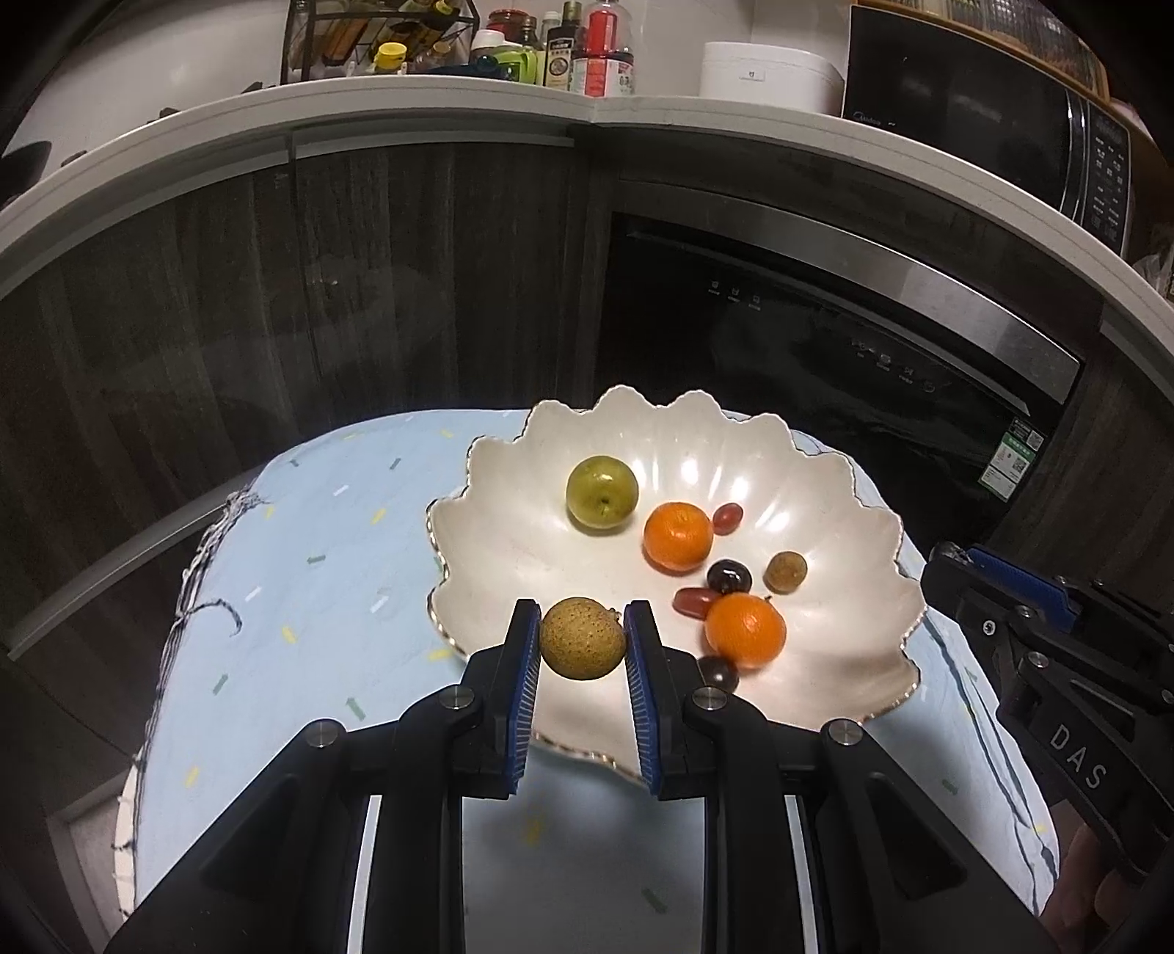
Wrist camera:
### What gripper opening do I need for the green fruit at (601, 488)? Give it in millimetres.
Approximately 47 mm

### For this image, determine the depth of the dark cherry at (727, 574). Give it in millimetres.
Approximately 259 mm

